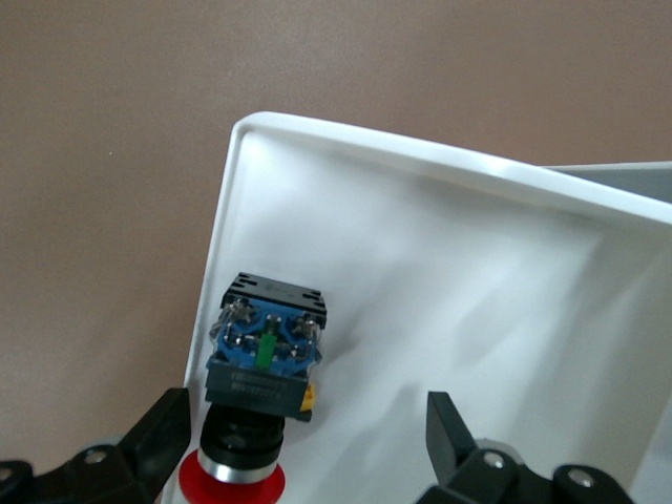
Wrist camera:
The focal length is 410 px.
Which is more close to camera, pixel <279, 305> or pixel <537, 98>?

Pixel <279, 305> is the nearer one.

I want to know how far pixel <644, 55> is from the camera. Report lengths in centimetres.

Roughly 29.7 cm from the viewpoint.

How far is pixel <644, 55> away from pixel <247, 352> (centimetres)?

Just about 35.4 cm.

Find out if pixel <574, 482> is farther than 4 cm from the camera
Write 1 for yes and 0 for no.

1

